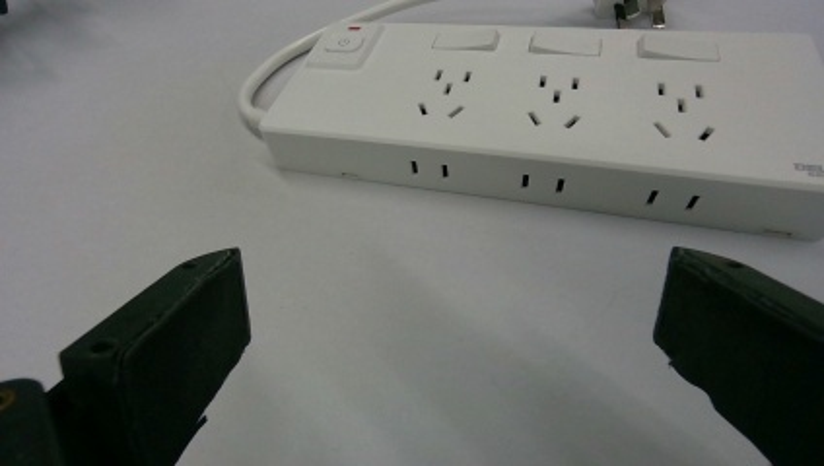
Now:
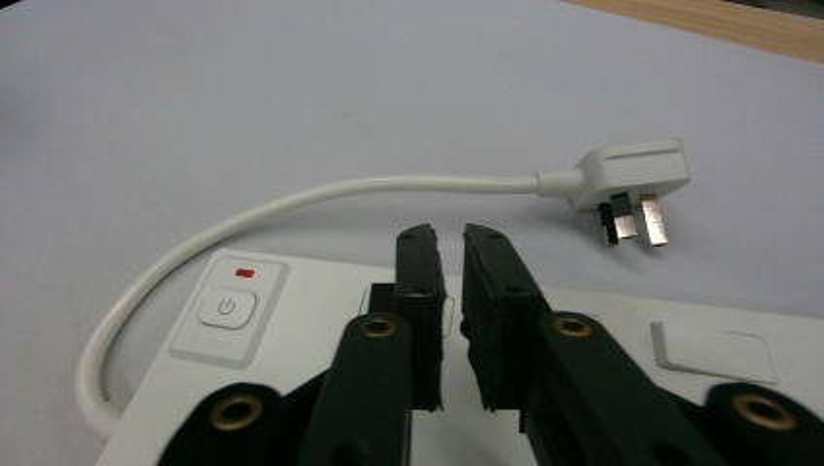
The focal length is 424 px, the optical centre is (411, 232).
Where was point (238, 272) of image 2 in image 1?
[349, 28]
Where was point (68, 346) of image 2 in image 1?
[226, 97]
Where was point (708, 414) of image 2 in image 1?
on the gripper
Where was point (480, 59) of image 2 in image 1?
out of view
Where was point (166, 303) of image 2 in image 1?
[290, 75]
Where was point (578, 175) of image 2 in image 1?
out of view
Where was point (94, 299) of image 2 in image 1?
[239, 75]
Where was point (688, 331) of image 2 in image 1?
[662, 37]
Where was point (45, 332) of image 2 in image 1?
[209, 92]
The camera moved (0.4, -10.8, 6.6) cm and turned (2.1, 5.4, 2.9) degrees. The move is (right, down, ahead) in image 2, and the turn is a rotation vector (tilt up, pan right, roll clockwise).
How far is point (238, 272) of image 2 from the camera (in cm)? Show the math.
Same point in image 1: (349, 28)
Lens distortion: small
Corrected for the turn = (349, 28) rotated by (-2.1, -5.4, -2.9) degrees = (299, 47)
Shift in y = 47 − 272 = -225 px
Pixels from centre = 47 − 232 = -185 px
Depth = (focal length × move down − pixels from centre × move ahead) / shift = (424 × (-10.8) − (-185) × 6.6) / (-225) = (-4579.2 − (-1221)) / (-225) = -3358.2 / (-225) = 14.9 cm
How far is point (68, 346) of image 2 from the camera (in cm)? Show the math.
Same point in image 1: (226, 97)
Lens distortion: small
Corrected for the turn = (226, 97) rotated by (-2.1, -5.4, -2.9) degrees = (172, 119)
Shift in y = 119 − 346 = -227 px
Pixels from centre = 119 − 232 = -113 px
Depth = (focal length × move down − pixels from centre × move ahead) / shift = (424 × (-10.8) − (-113) × 6.6) / (-227) = (-4579.2 − (-745.8)) / (-227) = -3833.4 / (-227) = 16.9 cm
